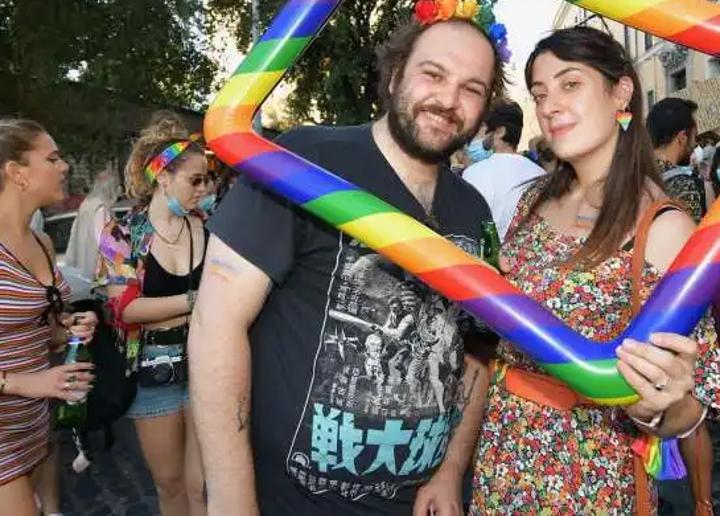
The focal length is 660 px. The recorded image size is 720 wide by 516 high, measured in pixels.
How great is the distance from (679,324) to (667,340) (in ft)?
0.16

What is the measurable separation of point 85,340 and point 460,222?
5.42 ft

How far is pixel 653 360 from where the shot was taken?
1.19 metres

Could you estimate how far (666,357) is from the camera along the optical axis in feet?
3.92

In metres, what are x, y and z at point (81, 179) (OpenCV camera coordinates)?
(-5.46, -1.56, 13.04)

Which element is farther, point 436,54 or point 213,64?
point 213,64

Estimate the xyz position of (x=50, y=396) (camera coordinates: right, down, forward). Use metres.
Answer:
(-1.07, 0.48, 2.37)

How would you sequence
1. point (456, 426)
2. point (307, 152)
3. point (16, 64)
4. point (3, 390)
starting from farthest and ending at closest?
1. point (16, 64)
2. point (3, 390)
3. point (456, 426)
4. point (307, 152)

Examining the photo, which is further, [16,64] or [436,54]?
[16,64]

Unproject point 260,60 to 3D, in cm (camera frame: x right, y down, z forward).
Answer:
(-23, -45, 150)

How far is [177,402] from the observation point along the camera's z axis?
10.0 feet

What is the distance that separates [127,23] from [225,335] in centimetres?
918

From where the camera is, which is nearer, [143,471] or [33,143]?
[33,143]

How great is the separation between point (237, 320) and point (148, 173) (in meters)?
2.08

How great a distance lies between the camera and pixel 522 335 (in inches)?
50.1

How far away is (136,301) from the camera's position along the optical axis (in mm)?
3124

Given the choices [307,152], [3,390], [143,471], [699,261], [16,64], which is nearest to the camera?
[699,261]

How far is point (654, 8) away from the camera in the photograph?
1.23 metres

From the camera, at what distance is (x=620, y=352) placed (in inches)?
47.8

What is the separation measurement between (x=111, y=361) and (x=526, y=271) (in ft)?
6.60

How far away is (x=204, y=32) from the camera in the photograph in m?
10.7

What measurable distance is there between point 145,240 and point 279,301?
181cm

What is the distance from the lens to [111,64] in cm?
962
